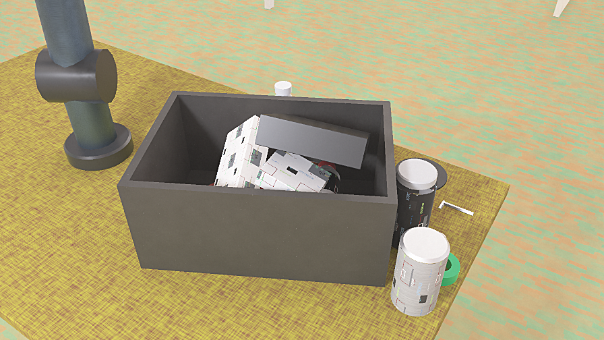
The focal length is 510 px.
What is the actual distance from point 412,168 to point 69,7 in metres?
0.612

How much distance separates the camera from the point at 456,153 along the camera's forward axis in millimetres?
2104

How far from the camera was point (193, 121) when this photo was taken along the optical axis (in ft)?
3.009

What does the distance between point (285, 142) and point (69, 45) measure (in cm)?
44.3

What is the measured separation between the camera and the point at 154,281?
77.9 centimetres

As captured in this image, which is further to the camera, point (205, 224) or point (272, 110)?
point (272, 110)

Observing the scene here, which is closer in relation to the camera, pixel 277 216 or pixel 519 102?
pixel 277 216

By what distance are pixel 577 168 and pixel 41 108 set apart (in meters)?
1.903

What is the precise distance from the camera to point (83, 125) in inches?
37.43

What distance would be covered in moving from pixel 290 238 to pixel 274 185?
0.078m

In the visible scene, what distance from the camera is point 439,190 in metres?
0.945

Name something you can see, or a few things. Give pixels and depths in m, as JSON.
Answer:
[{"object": "hex key", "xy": [454, 207], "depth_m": 0.902}, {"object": "box", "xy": [313, 139], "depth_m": 0.691}, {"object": "can", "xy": [419, 270], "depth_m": 0.665}]

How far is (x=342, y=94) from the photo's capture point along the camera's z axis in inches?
97.54

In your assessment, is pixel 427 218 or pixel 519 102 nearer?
pixel 427 218

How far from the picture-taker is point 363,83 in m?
2.561

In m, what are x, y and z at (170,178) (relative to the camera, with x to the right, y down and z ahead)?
(-0.226, 0.014, 0.871)

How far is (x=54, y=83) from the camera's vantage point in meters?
0.886

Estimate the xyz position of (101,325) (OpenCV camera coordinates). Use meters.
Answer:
(-0.283, 0.219, 0.718)
